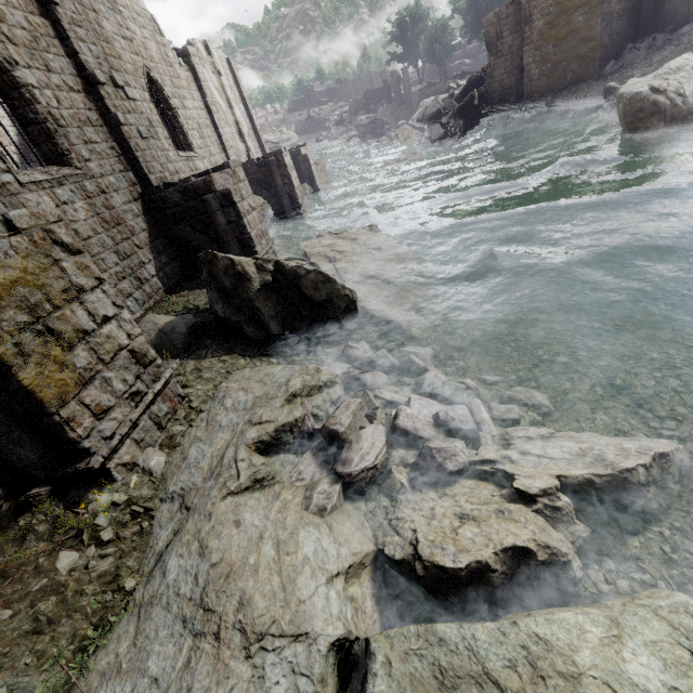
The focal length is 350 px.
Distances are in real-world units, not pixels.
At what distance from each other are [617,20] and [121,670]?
38.7 m

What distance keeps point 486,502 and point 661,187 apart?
16047 mm

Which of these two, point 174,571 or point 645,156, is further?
point 645,156

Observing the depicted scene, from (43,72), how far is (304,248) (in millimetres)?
8194

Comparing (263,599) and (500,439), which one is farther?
(500,439)

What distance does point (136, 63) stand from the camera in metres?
13.2

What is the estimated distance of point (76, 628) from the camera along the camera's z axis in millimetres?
3609

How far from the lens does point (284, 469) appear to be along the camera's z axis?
17.5 ft

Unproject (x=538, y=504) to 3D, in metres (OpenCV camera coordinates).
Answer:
(2.15, 1.76, 3.88)

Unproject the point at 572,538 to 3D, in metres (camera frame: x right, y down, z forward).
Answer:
(2.50, 2.13, 3.84)

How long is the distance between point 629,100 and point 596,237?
22.1ft

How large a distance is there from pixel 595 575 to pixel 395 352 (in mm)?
4653

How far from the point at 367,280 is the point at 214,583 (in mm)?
8302

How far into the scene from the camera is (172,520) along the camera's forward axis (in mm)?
4664

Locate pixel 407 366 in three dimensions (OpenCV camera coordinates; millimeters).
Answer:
(1252, 410, 7090)

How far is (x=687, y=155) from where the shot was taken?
13336 millimetres

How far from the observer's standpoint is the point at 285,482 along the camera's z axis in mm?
5059

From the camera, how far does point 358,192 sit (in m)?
25.6

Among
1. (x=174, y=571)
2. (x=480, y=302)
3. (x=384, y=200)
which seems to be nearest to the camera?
(x=174, y=571)

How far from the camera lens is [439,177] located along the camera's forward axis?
2475cm

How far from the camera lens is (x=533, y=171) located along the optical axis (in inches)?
770

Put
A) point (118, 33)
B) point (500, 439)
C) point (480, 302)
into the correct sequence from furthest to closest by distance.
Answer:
point (118, 33), point (480, 302), point (500, 439)

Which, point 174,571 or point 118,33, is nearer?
point 174,571
